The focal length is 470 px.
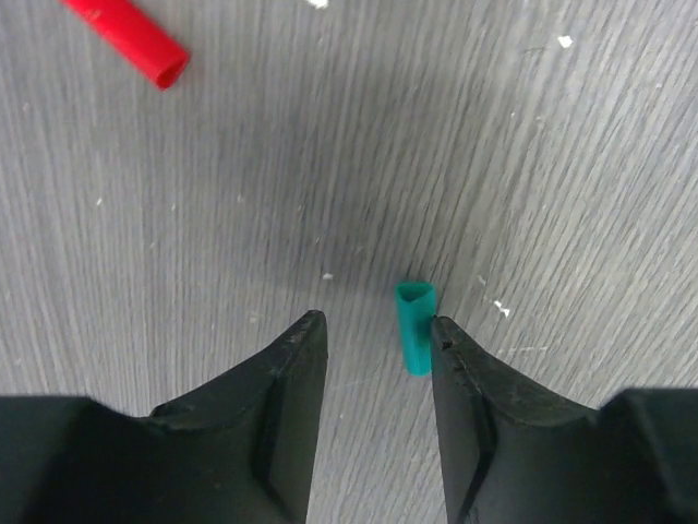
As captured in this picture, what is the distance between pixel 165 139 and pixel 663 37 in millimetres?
135

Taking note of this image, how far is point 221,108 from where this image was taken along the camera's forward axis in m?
0.136

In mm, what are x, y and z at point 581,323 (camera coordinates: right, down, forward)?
(75, 20, 145)

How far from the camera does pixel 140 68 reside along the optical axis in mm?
125

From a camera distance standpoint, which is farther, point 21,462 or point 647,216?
point 647,216

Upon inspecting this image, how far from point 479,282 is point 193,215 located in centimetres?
9.3

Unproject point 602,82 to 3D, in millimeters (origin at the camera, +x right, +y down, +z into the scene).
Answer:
(63, -45, 112)

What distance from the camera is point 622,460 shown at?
0.035 metres

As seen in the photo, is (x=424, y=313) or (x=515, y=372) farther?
(x=424, y=313)

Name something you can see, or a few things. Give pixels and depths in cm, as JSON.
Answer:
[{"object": "counter", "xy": [600, 163], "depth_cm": 12.1}, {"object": "red cap", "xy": [130, 44], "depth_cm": 12.3}, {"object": "teal cap", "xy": [416, 328], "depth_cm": 14.6}]

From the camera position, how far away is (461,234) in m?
0.139

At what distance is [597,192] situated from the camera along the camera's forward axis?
0.410 ft

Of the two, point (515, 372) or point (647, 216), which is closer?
point (515, 372)

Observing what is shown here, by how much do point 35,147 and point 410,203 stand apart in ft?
0.390

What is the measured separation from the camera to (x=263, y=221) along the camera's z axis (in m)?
0.151

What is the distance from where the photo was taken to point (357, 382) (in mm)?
176

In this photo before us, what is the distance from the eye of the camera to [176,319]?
178 millimetres

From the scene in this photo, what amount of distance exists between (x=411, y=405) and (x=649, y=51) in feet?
0.441
